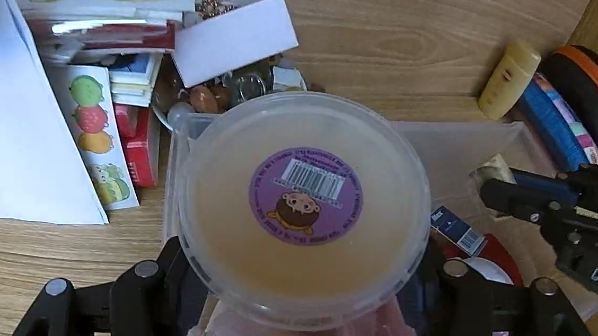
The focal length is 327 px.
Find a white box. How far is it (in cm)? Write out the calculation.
Location: (233, 40)
Edges: (173, 58), (289, 13)
Size in the image = sqrt((289 - 173)**2 + (58 - 13)**2) = 124 px
Real size ~ 7.1 cm
Distance = focal length * real size / size in the image = 327 * 7.1 / 124 = 18.7 cm
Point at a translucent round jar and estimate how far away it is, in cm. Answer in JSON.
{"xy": [302, 150], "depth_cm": 8.6}
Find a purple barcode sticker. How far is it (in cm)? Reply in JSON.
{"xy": [304, 196], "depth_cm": 7.8}
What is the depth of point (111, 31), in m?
0.114
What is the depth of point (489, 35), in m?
0.322
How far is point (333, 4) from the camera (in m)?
0.257
